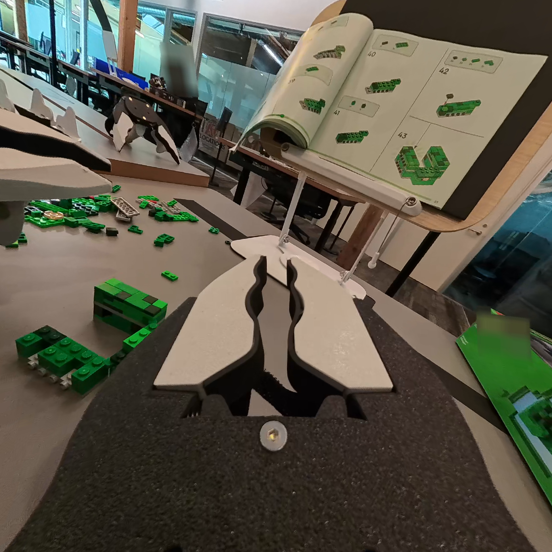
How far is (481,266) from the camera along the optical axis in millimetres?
3032

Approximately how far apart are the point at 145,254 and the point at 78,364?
0.540 ft

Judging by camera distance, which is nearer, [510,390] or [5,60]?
[510,390]

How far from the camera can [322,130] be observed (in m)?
0.326

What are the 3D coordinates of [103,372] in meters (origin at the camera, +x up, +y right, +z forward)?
(-0.059, -0.105, 0.141)

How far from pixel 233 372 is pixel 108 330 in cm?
15.9

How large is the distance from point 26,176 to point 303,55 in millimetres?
345

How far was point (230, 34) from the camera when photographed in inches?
166.39

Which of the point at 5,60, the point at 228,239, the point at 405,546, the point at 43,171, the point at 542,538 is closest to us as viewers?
the point at 405,546

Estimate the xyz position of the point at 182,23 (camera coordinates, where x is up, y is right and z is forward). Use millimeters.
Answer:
(5258, -1954, 4822)

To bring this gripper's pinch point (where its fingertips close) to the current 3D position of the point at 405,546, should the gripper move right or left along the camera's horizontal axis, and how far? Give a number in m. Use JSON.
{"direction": "right", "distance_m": 0.020}

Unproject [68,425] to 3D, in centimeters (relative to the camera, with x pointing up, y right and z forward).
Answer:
(-7.9, -11.0, 12.2)

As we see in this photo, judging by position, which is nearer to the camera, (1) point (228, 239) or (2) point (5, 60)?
(1) point (228, 239)

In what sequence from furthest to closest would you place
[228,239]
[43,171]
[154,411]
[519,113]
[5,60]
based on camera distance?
[5,60] > [228,239] > [519,113] > [43,171] > [154,411]

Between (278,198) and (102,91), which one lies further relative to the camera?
(102,91)

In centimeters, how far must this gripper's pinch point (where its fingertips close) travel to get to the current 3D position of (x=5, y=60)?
721.0

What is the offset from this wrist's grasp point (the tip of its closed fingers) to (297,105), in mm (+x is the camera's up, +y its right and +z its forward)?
(197, 26, 137)

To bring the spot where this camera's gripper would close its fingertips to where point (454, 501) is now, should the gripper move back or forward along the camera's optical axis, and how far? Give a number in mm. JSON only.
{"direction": "back", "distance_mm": 102}

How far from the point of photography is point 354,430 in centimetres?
5.0

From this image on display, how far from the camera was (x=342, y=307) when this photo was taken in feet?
0.296

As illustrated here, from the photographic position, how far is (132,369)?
0.067 m

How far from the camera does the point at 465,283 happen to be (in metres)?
3.158

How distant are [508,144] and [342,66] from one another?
213 millimetres

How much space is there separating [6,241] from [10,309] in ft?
0.178

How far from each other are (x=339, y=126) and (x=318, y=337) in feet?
1.108

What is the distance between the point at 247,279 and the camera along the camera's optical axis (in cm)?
10.5

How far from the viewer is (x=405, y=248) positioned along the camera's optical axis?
11.101ft
